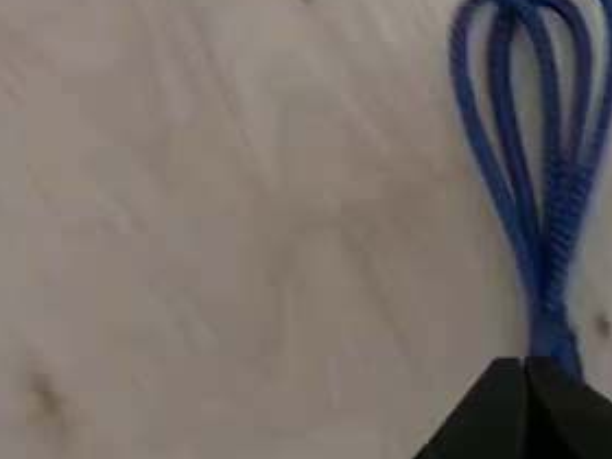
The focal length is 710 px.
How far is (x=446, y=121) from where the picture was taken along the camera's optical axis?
151 millimetres

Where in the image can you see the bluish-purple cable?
[538,110]

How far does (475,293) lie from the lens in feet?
0.51

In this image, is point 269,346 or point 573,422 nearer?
point 573,422

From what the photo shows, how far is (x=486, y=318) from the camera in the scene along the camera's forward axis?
0.15 m

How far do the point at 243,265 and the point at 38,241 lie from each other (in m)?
0.05

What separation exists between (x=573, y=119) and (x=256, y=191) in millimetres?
71

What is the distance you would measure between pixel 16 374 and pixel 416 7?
123 mm

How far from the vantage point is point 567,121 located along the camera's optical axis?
0.14 m

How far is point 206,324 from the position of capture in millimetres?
166

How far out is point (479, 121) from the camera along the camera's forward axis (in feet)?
0.49

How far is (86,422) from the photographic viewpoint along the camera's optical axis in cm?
17.5

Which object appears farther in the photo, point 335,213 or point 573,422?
point 335,213

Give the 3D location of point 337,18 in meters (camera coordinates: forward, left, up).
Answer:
(0.152, -0.007, 0.045)

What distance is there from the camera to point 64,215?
0.553 feet

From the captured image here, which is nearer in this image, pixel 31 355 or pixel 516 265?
pixel 516 265

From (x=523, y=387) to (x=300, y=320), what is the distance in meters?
0.08

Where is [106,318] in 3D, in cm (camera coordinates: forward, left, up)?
(17.0, 4.4, -2.0)
